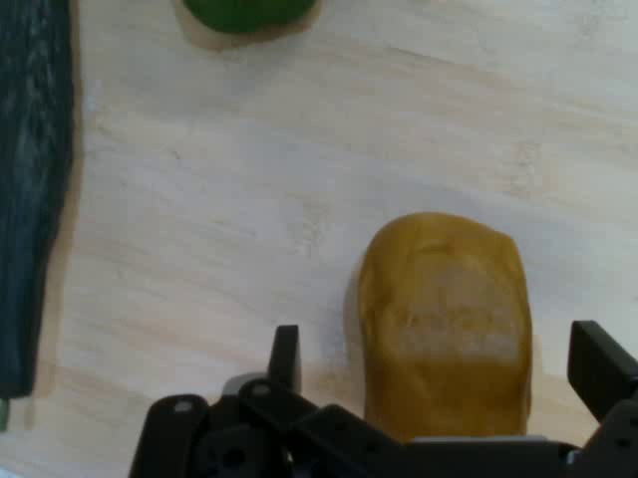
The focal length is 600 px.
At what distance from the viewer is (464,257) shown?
0.18 meters

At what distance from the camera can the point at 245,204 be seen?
246 millimetres

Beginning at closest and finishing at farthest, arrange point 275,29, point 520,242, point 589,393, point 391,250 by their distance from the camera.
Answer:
point 589,393 → point 391,250 → point 520,242 → point 275,29

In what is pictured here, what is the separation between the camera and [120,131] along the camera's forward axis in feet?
0.85

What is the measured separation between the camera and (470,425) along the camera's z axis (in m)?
0.17

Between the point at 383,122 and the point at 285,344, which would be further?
the point at 383,122

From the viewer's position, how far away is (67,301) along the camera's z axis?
0.805 feet

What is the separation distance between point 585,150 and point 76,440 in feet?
0.74

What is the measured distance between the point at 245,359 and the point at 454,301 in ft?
0.30

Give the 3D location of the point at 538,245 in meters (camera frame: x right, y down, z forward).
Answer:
(0.082, 0.003, 0.228)

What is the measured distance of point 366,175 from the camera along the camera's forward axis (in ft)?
0.80

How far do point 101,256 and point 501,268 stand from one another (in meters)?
0.16

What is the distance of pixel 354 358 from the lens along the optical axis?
8.95 inches

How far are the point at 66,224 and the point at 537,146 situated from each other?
0.19 meters

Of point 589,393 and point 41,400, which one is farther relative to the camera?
point 41,400

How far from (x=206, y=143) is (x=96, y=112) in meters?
0.05

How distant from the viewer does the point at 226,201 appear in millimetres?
247

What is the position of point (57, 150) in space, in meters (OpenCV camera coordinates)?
(-0.105, -0.035, 0.243)

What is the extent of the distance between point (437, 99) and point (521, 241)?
0.07m

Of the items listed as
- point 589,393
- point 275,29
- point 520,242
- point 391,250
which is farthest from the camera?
point 275,29

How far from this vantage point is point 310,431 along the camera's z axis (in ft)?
0.36

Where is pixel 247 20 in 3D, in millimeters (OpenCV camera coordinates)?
(-28, -86, 239)

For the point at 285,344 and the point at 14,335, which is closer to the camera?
the point at 285,344
